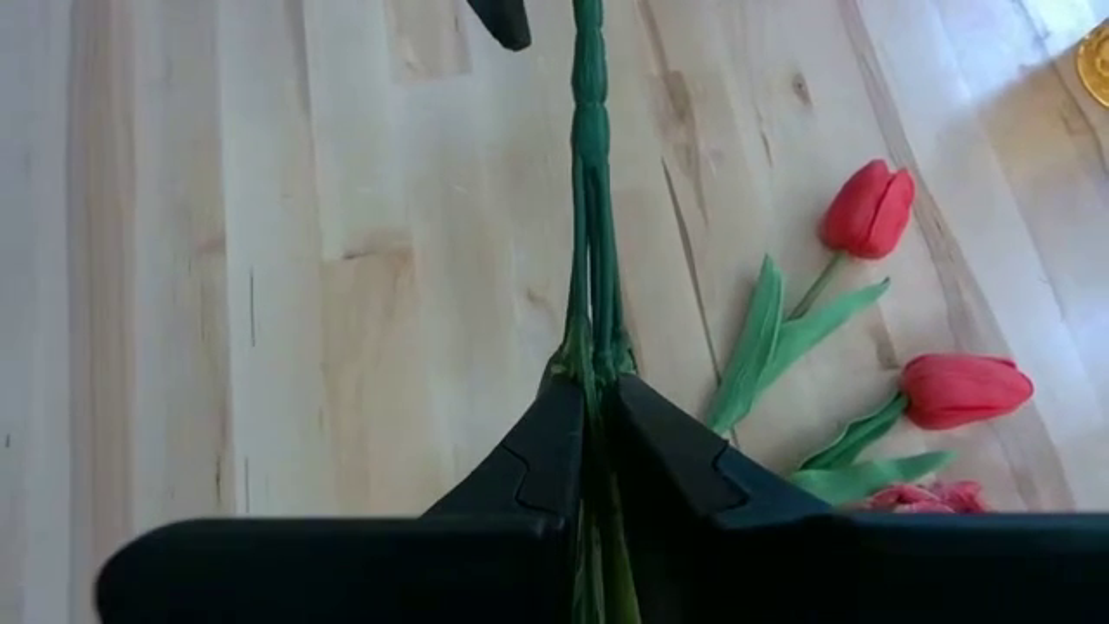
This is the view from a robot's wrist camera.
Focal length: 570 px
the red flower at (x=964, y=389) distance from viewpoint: 22.9 cm.
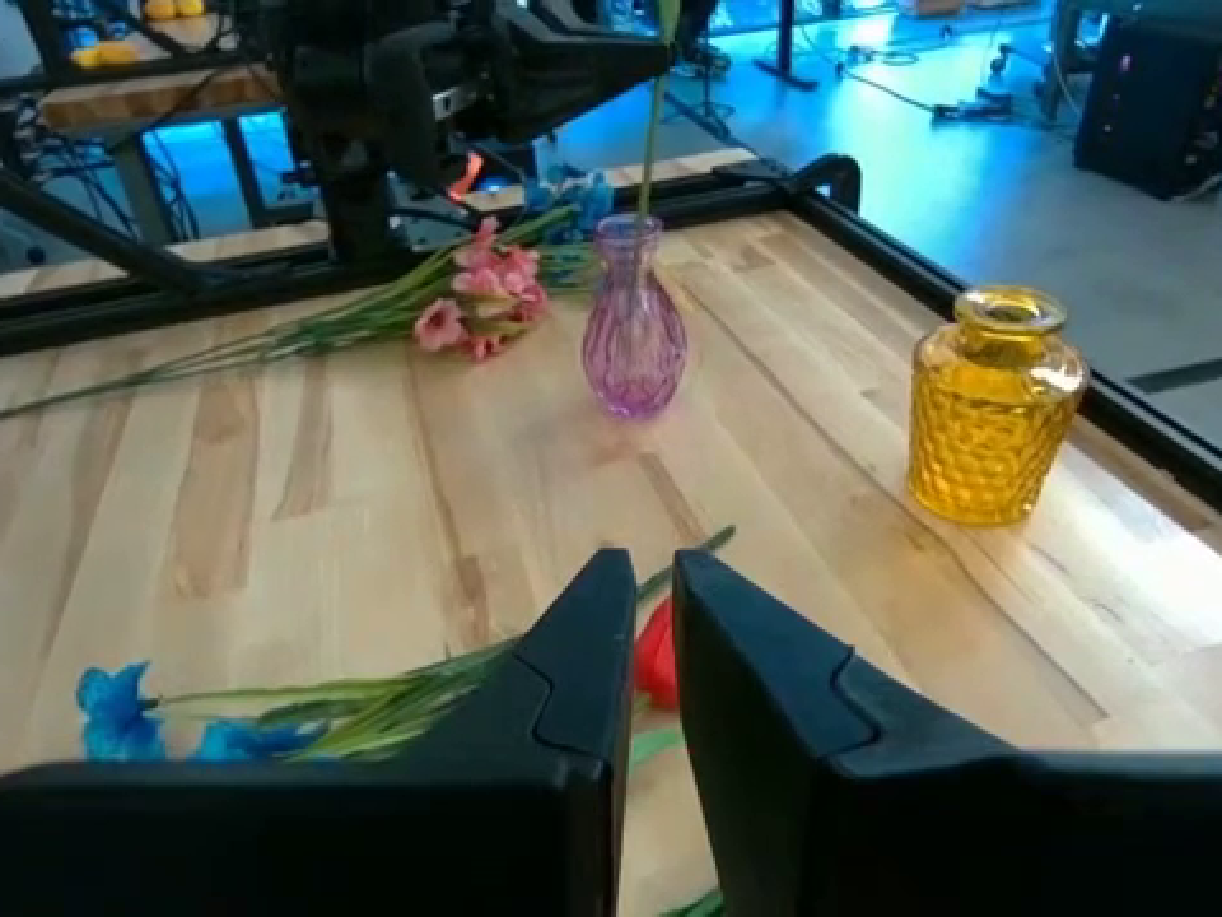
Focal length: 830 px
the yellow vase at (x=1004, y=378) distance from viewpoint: 35.0 cm.
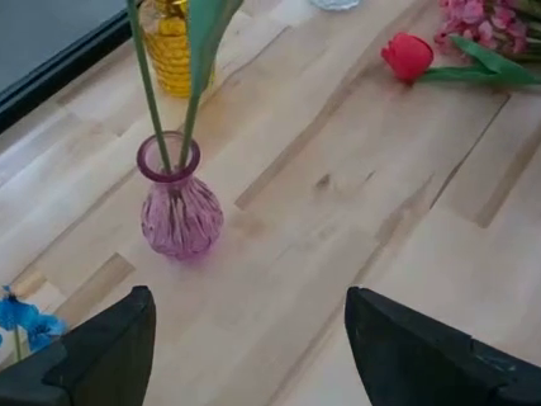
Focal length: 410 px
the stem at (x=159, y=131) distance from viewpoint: 23.9 cm.
